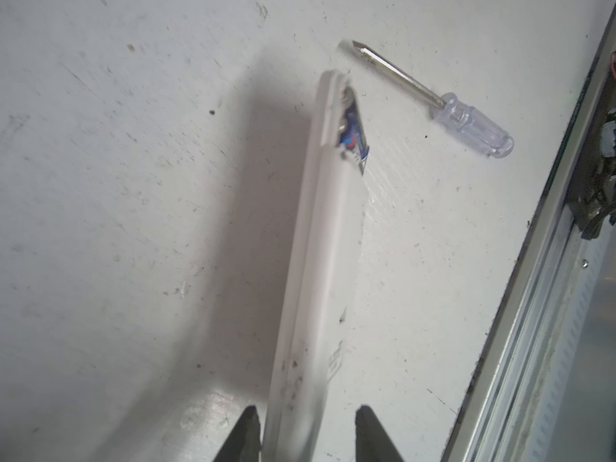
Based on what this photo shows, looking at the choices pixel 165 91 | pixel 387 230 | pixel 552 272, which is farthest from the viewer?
pixel 552 272

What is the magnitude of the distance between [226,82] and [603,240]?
0.431m

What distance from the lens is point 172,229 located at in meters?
0.107

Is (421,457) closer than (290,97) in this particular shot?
No

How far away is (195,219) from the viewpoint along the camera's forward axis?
11.1cm

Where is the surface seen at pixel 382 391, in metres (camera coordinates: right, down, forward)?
(0.043, 0.087, 0.163)

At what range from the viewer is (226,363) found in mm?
117

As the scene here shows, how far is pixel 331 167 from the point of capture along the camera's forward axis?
3.38 inches

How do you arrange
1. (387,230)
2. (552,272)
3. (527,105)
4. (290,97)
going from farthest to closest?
(552,272) → (527,105) → (387,230) → (290,97)

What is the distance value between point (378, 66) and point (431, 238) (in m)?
0.098

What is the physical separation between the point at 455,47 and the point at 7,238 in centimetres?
24.3

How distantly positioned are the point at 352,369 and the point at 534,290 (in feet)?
0.679

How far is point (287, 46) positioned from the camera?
133 mm

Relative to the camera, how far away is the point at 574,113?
307 millimetres

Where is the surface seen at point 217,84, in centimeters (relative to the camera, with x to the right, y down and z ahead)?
(-3.5, -5.3, 11.7)

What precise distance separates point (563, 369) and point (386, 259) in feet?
0.870

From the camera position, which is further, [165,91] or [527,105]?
[527,105]

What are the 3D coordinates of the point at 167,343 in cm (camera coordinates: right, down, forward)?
(-5.3, 4.0, 10.5)

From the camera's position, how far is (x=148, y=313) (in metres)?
0.102

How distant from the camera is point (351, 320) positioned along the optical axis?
5.97 inches

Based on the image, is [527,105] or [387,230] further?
[527,105]

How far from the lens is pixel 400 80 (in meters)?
0.168

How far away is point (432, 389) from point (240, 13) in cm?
21.9
